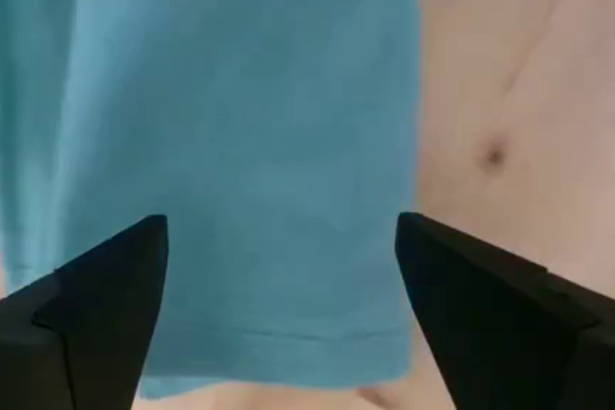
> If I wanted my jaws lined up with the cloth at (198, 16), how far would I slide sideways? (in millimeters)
left 26mm
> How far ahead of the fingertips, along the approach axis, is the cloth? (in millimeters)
81mm
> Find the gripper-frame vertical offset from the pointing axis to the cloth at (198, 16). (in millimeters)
up 46mm
